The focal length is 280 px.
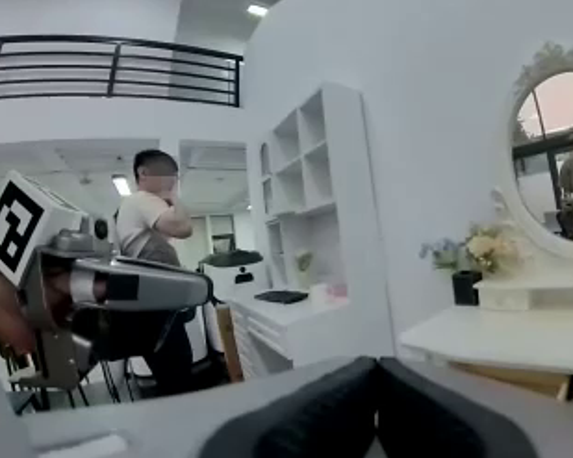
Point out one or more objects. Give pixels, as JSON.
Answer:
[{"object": "open drawer", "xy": [527, 382]}]

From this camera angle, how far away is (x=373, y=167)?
1.455 m

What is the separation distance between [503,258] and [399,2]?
1392 millimetres

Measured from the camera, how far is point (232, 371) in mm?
2109

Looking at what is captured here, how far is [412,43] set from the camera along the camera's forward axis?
110.5cm

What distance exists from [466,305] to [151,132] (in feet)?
11.018

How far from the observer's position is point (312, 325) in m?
1.271

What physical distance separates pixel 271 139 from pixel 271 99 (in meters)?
0.839

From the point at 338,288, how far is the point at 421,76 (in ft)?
3.838

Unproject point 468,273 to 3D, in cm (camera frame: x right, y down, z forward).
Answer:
(66.6, 17.8, 89.2)

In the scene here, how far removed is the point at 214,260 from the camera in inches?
102.09

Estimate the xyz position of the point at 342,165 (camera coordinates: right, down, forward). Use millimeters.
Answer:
(275, -325, 1401)

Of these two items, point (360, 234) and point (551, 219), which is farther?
point (360, 234)

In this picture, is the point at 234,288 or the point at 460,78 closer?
the point at 460,78

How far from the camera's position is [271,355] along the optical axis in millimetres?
1563

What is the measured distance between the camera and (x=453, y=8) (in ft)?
2.850

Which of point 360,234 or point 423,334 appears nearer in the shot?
point 423,334

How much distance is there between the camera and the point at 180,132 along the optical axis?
317.0cm
